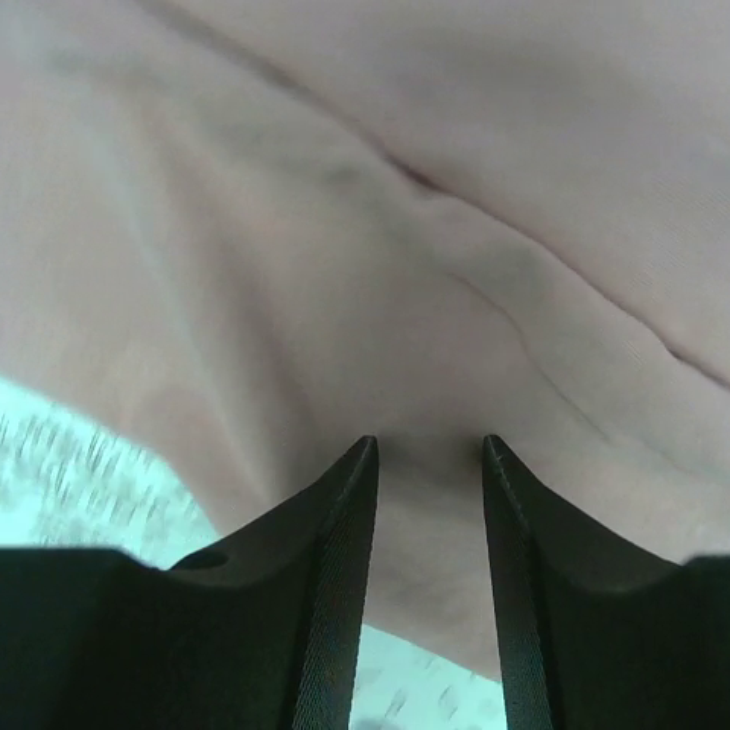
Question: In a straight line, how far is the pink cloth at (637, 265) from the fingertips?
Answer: approximately 6.5 centimeters

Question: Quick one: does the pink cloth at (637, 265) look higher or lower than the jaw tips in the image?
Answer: higher

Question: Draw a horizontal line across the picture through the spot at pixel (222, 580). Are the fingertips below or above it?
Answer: above

